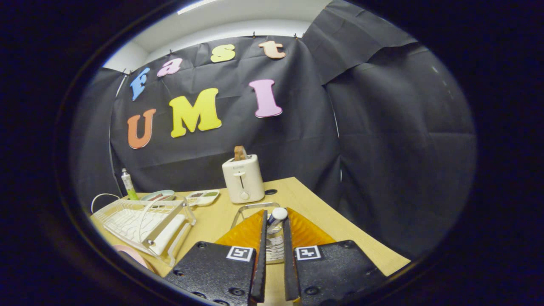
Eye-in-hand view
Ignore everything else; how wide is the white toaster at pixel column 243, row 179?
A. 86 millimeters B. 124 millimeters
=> B.
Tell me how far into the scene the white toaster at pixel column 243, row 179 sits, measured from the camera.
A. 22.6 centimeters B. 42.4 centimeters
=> B.
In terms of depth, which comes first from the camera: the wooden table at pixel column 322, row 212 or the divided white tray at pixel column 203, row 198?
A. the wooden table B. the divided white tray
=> A.
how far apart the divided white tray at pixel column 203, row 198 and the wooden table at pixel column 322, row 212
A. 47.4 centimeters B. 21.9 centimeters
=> A.
